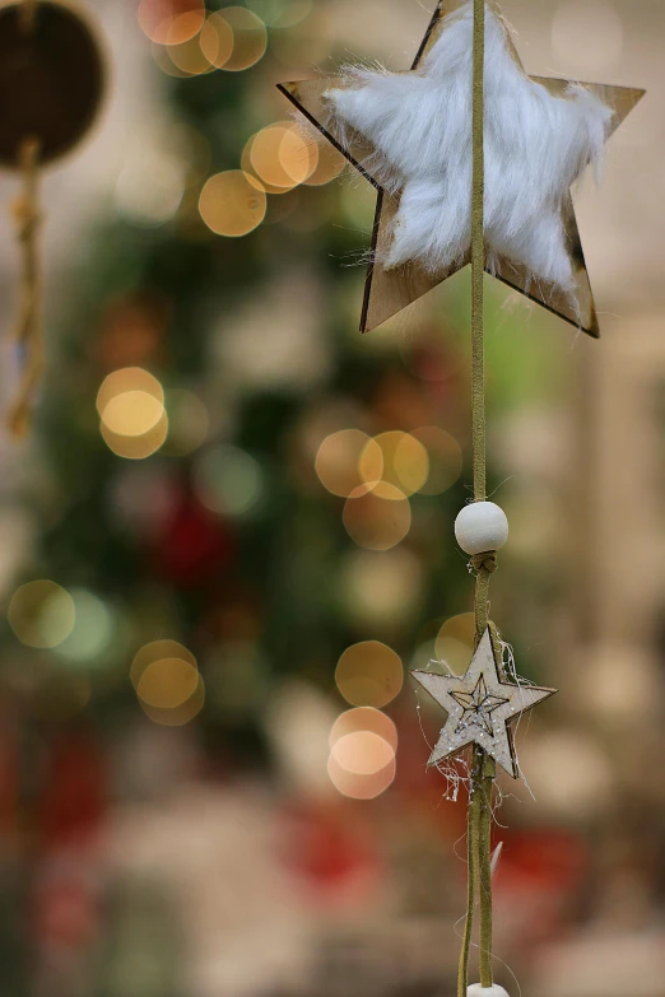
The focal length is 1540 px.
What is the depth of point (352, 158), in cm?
48.1
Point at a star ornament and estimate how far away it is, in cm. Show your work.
Pixel: (480, 707)
Edge pixels: (483, 634), (514, 778)
Size in pixels = √((514 - 483)² + (778 - 634)²) = 147 px
Actual size ≈ 4.5 cm
Depth = focal length × actual size / size in pixels = 1540 × 4.5 / 147 = 47.1 cm
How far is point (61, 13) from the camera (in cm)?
61.2
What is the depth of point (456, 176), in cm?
48.1
